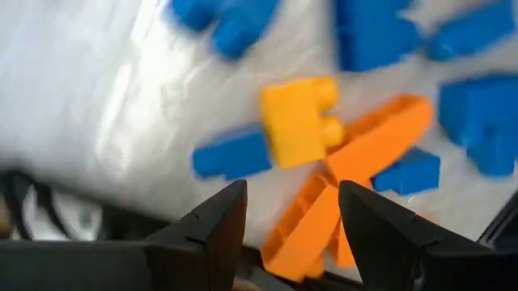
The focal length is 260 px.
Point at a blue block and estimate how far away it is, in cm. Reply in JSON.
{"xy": [231, 153], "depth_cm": 19.9}
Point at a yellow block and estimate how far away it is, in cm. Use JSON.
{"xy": [299, 121], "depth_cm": 19.4}
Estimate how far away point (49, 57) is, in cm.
18.2
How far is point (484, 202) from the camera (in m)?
0.30
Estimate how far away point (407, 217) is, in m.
0.07
